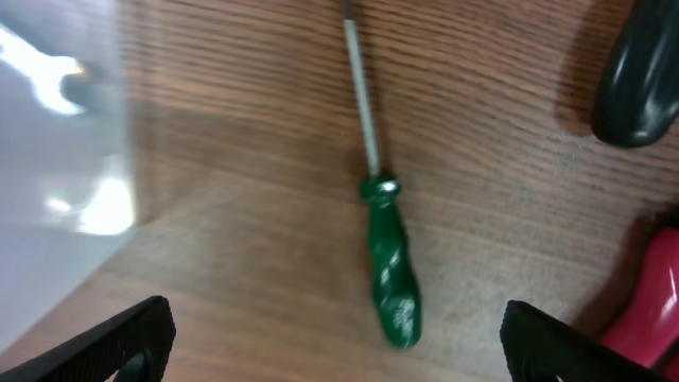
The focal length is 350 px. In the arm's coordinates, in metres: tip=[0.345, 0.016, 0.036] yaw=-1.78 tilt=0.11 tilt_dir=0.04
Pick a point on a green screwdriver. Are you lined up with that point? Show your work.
Green screwdriver: at (387, 270)
Spot straight below the gripper: (340, 237)
Gap right in the picture: about 0.018 m
Gap up in the picture: about -0.005 m
Picture right, in the arm's axes = (cos(yaw), sin(yaw)) = (cos(-1.78), sin(-1.78)) = (-0.208, -0.978)
Picture up, in the arm's axes = (-sin(yaw), cos(yaw)) = (0.978, -0.208)
Move = gap right * picture right + gap up * picture up = 0.018 * (-0.208, -0.978) + (-0.005) * (0.978, -0.208) = (-0.009, -0.017) m
Target = tip + move = (0.345, 0.016) + (-0.009, -0.017) = (0.336, -0.001) m
Distance to move = sqrt((-0.009)^2 + (-0.017)^2) = 0.019 m
Lined up (within 0.02 m)? 0.019 < 0.02, so yes
